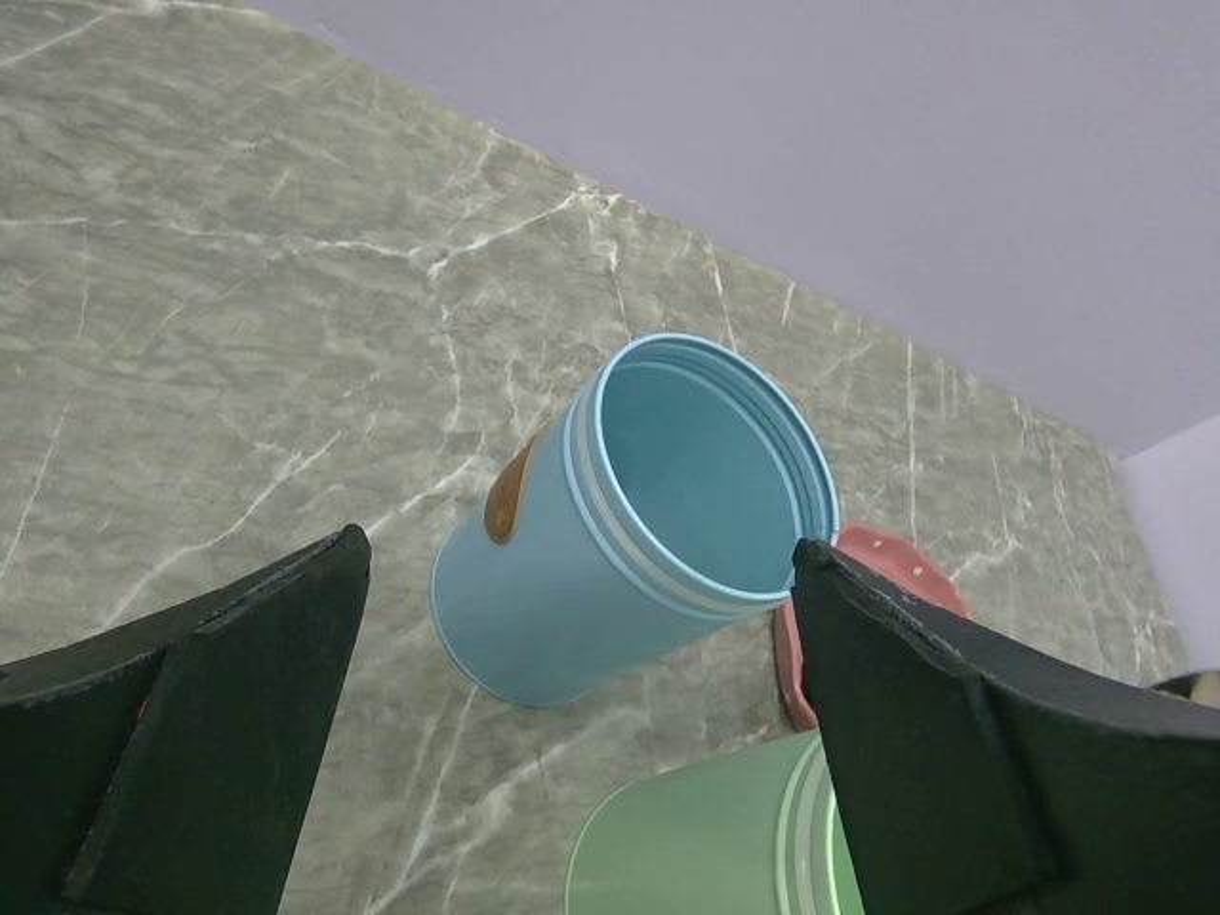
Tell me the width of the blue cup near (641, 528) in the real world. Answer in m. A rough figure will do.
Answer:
Roughly 0.09 m.
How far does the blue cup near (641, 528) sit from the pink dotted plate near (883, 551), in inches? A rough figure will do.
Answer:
13 in or so.
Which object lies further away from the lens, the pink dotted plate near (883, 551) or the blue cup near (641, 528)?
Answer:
The pink dotted plate is further.
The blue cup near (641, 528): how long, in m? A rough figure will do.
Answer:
It's 0.18 m long.
